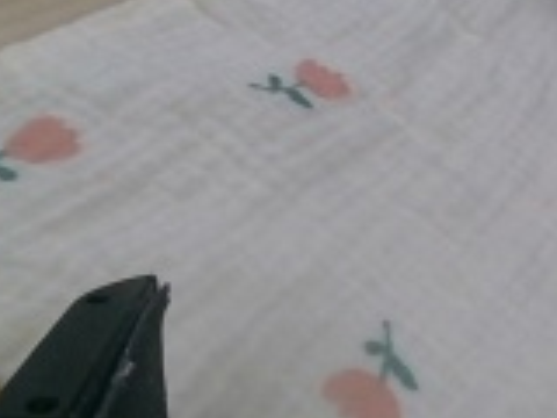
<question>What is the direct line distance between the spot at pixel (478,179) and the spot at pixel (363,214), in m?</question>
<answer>0.042</answer>
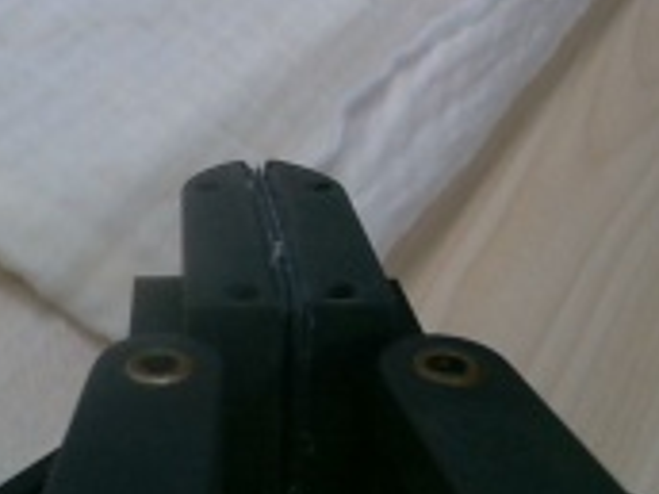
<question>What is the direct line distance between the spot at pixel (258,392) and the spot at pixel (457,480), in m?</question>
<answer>0.025</answer>
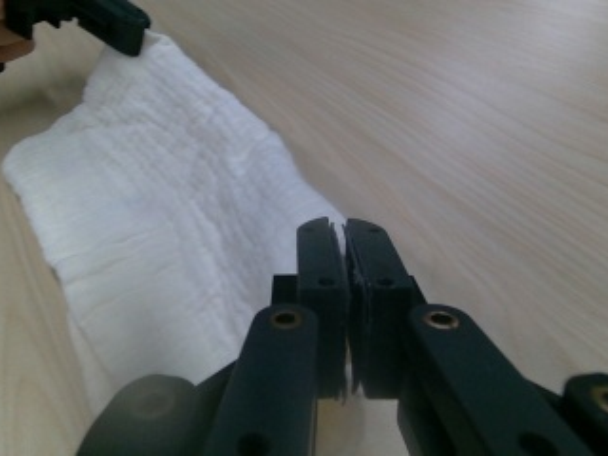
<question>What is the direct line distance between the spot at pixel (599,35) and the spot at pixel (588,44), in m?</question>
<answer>0.018</answer>
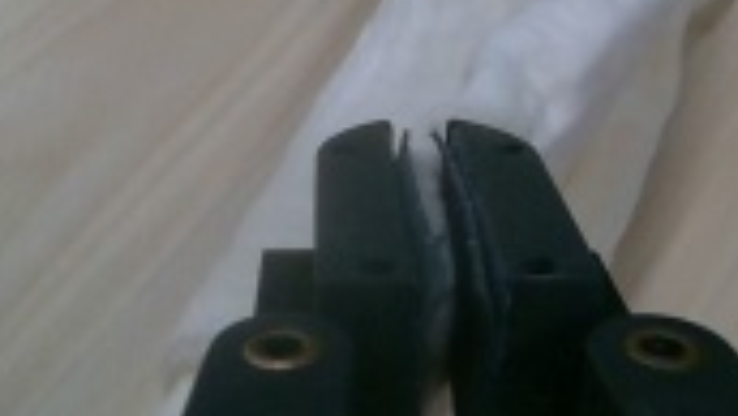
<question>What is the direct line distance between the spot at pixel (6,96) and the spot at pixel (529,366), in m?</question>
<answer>0.153</answer>
